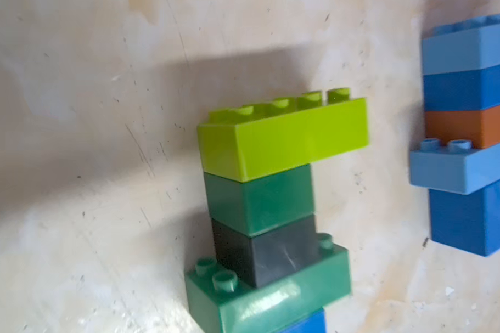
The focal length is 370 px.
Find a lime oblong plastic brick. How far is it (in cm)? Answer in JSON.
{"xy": [259, 140], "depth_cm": 12.9}
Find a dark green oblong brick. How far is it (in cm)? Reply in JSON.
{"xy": [259, 204], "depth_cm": 13.3}
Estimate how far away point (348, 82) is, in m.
0.185
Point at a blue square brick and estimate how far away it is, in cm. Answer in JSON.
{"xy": [468, 90], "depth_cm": 19.0}
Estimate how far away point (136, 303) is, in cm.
14.6
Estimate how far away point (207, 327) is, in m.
0.142
